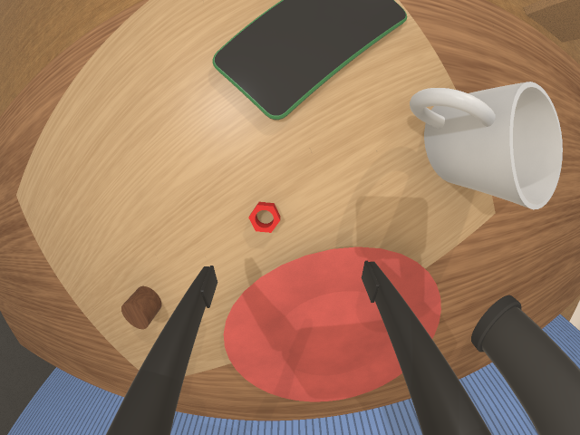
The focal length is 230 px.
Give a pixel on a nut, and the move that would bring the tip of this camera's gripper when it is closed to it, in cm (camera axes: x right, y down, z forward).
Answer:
[261, 225], offset (-2.0, -2.6, 3.6)

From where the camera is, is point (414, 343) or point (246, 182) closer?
point (414, 343)

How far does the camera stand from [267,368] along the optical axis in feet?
0.675

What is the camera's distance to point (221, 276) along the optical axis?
0.604ft

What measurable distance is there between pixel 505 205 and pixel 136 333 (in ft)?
1.434

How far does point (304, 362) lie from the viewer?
0.691 feet

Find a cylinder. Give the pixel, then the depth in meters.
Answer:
(141,307), 0.164 meters

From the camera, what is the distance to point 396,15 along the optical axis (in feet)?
0.380

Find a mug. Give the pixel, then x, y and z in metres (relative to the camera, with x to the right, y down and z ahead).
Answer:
[491, 140], at (0.105, -0.040, 0.083)

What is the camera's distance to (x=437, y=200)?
0.166 metres

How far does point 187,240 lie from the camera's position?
17.5cm

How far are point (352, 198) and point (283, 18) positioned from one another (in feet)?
0.468

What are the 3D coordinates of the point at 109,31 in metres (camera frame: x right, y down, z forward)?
(-0.169, -0.175, 0.117)

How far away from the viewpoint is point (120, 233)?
0.173 m

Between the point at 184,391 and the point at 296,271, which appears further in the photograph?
the point at 184,391

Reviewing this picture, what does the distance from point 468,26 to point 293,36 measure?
0.178 metres

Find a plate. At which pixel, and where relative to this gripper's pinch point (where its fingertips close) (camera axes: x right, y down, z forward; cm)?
(324, 324), offset (3.2, 6.7, 6.6)

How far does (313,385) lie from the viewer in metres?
0.217

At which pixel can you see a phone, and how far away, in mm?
[302, 48], 127 mm

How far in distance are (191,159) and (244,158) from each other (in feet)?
0.132

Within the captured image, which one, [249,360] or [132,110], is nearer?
[132,110]

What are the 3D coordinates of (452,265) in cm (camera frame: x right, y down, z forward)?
(16.0, 4.7, 18.5)
